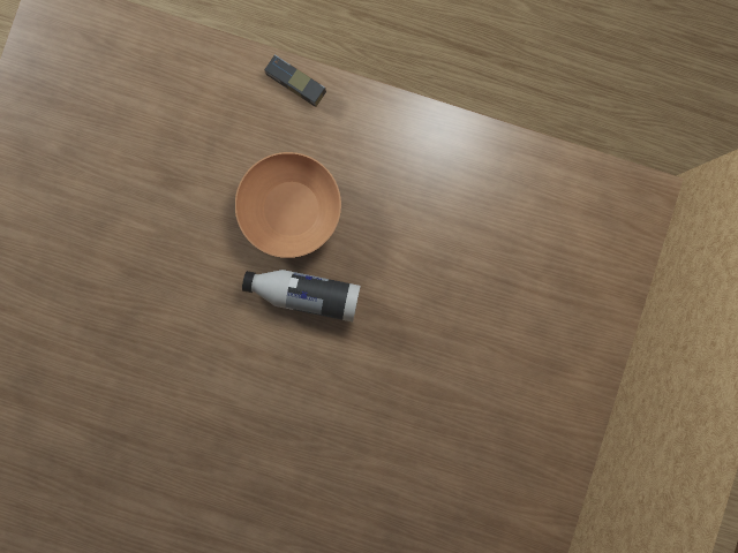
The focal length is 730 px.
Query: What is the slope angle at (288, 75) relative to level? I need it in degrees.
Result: 1
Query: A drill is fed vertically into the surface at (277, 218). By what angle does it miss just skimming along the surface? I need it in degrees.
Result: 90
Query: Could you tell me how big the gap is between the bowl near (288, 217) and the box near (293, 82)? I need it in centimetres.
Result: 8.4
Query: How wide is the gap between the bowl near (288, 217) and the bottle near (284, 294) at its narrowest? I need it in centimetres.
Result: 2.0
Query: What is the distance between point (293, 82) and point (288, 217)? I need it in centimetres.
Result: 19.6
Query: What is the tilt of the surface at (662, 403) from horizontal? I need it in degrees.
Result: 90
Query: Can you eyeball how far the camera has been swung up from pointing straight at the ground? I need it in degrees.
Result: 2
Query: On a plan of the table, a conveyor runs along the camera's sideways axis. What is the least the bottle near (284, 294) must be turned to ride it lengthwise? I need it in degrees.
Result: 12
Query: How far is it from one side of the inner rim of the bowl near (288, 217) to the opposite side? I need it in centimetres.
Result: 14.7
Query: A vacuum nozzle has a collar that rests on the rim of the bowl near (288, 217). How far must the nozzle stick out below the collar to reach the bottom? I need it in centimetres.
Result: 4.2
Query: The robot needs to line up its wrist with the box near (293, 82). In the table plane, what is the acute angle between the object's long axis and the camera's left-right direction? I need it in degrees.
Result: 33
